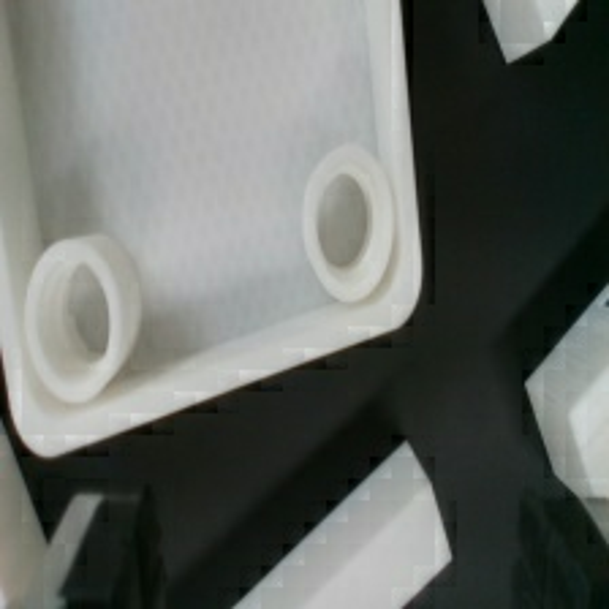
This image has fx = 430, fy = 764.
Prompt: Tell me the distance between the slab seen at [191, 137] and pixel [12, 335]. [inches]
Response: 3.1

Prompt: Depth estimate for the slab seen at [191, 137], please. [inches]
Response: 7.1

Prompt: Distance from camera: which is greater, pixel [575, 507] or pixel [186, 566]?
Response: pixel [186, 566]

